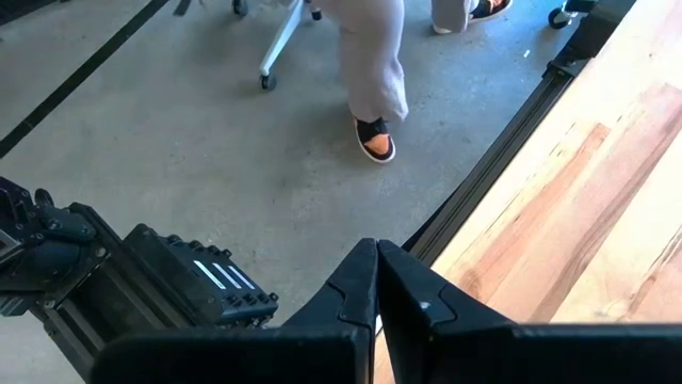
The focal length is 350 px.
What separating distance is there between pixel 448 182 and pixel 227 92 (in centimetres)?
89.9

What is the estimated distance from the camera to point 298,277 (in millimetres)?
1113

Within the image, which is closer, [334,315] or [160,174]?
[334,315]

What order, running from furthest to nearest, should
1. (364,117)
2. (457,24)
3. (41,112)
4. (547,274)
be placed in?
(41,112)
(457,24)
(364,117)
(547,274)

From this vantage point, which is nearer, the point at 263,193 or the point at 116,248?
the point at 116,248

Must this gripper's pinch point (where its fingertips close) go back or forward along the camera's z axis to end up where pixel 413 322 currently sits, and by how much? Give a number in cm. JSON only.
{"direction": "back", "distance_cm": 4.3}

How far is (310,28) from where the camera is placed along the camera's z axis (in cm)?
137.3

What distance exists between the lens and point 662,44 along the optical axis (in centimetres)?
31.8

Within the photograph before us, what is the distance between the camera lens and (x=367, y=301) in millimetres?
66

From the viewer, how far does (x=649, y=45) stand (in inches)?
12.56

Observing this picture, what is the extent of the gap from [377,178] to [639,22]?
34.47 inches

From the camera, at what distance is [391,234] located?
3.683 feet

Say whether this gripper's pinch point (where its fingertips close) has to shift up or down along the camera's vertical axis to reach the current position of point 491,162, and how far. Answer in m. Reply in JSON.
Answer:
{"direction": "up", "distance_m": 0.044}

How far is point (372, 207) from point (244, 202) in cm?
44.6

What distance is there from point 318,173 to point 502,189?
941 millimetres

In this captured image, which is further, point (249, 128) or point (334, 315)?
point (249, 128)

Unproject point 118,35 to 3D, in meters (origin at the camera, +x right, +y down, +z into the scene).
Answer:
(-1.003, -0.682, 1.491)

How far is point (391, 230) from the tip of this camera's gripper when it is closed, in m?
1.030

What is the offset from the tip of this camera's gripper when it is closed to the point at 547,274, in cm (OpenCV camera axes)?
(14.8, 4.7, 16.5)

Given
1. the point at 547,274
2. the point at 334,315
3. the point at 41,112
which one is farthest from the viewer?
the point at 41,112

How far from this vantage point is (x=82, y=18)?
1540 mm

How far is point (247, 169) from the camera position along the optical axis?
1.238 meters

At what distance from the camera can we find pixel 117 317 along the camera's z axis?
0.895 ft

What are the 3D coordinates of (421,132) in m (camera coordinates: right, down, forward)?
(0.257, -0.208, 1.211)

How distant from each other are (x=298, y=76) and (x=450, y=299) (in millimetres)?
1352

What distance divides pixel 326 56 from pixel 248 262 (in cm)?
81.9

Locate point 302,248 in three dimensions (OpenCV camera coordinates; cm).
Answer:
(-15.2, 18.4, 113.8)
